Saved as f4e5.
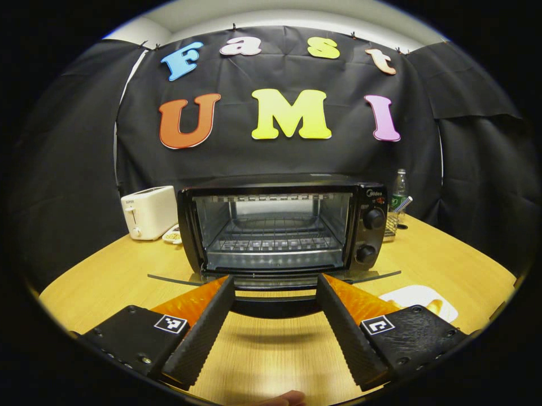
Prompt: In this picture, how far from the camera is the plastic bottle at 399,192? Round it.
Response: 54 cm

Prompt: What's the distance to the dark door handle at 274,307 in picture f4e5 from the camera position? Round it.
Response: 14 cm

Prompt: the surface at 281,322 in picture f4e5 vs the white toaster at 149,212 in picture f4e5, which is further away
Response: The white toaster at 149,212 in picture f4e5

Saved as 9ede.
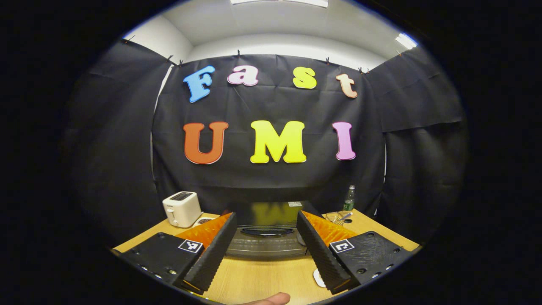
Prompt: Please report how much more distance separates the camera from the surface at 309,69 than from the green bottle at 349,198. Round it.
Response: 28 cm

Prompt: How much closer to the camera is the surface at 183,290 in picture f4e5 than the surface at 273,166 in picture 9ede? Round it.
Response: 58 cm

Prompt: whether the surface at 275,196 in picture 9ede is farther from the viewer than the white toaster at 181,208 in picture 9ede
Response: Yes

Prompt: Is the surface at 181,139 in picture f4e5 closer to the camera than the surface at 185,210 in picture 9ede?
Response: No

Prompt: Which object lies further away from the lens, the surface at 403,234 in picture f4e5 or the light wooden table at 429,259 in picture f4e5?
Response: The surface at 403,234 in picture f4e5

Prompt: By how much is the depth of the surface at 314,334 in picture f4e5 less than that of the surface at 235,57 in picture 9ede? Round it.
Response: 70 cm

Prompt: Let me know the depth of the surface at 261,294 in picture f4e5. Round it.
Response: 27 cm

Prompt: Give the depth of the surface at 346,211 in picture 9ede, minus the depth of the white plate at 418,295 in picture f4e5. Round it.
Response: 42 cm

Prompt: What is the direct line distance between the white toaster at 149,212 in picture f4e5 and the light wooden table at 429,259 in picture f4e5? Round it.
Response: 82 cm

